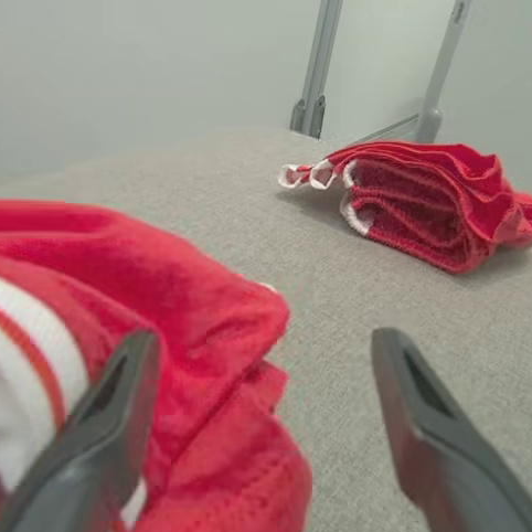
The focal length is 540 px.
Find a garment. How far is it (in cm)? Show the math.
Position in the image: (432, 201)
Edges: (396, 247), (440, 146)
Span in the image = sqrt((440 - 396)^2 + (247 - 146)^2) = 110 px
True span ≈ 7.4 cm
Depth = focal length * true span / span in the image = 540 * 7.4 / 110 = 36.3 cm
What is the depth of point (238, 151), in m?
0.496
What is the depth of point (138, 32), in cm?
75.7
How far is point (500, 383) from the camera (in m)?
0.281
